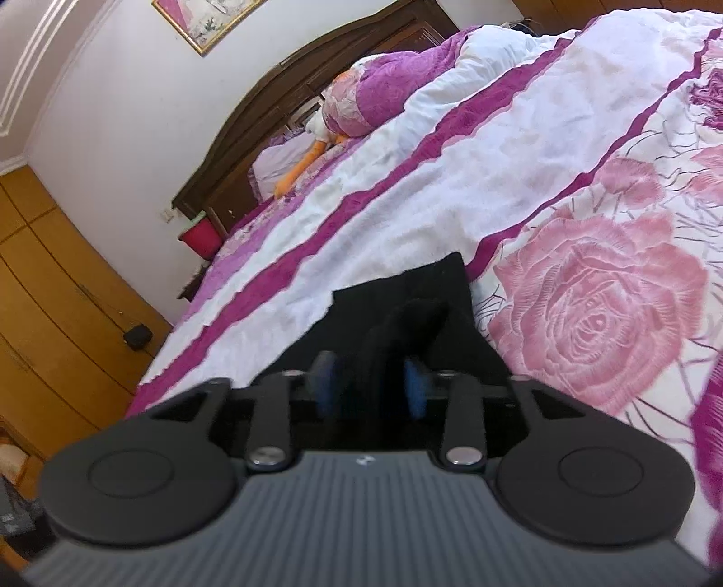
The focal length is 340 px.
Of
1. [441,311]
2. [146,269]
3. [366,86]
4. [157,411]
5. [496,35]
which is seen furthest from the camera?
[146,269]

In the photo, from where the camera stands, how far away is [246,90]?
1.738 meters

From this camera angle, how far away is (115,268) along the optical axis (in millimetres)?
2258

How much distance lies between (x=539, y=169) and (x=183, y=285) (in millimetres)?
2653

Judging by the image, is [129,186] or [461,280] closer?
[461,280]

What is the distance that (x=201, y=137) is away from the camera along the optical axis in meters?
1.851

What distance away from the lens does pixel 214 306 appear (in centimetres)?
76.8

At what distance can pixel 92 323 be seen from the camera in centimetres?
182.5

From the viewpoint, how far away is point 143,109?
170.2 cm

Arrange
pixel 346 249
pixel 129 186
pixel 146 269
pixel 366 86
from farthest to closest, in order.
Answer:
1. pixel 146 269
2. pixel 129 186
3. pixel 366 86
4. pixel 346 249

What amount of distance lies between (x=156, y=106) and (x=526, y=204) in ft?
7.879

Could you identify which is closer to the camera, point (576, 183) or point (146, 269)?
point (576, 183)

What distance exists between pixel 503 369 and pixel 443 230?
137mm

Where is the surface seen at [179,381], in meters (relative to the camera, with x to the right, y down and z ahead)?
(-0.336, 0.183, 0.519)

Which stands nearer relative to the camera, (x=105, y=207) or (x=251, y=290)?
(x=251, y=290)

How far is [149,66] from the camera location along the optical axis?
1554 millimetres

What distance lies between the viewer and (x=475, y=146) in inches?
12.22

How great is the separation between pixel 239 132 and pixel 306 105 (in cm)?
45.1

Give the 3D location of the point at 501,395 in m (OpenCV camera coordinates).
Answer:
(0.036, 0.031, 0.081)

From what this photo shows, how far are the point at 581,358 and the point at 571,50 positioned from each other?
1.309 ft

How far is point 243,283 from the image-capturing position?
0.657 meters

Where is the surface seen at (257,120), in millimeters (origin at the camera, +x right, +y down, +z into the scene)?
(-661, -962, 1797)

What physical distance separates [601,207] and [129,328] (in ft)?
9.210
